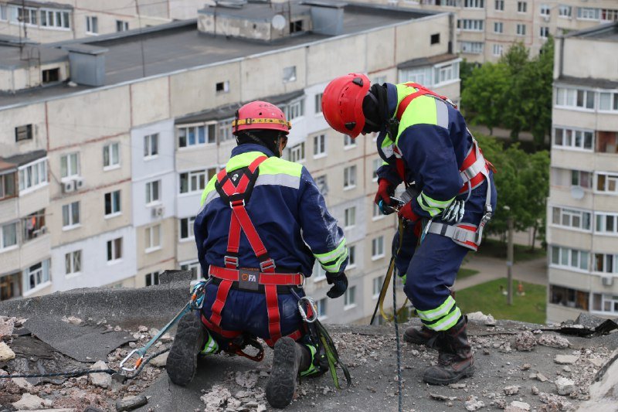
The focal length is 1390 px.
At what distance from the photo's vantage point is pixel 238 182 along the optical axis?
41.6 feet

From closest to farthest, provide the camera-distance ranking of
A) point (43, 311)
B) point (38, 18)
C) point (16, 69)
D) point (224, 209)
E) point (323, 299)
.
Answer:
point (224, 209) < point (43, 311) < point (16, 69) < point (323, 299) < point (38, 18)

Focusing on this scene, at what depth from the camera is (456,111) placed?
1309 centimetres

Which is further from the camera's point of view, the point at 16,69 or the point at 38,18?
the point at 38,18

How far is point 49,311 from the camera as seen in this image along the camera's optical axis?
15.5 metres

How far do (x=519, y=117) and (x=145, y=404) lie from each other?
64496 millimetres

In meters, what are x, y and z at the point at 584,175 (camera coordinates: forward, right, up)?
(53.66, 10.64, 1.19)

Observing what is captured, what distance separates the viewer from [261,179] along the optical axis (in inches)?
497

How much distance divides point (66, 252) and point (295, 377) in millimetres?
34087

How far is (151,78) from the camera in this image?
45875mm

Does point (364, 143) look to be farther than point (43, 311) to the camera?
Yes

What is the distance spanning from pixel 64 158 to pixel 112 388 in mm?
32091

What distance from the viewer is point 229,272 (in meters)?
12.7

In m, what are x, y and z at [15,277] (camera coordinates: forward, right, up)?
(43.31, -9.17, -2.24)

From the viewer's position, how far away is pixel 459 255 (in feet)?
43.8

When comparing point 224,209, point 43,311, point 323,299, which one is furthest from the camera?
point 323,299

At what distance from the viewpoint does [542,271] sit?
6131 centimetres

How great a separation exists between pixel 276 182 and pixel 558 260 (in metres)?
43.3

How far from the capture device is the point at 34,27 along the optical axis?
230 ft

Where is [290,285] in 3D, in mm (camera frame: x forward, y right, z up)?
(12812, -168, -734)

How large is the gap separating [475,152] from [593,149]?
1596 inches

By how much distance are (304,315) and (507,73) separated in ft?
222

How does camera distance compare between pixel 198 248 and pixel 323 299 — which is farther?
pixel 323 299
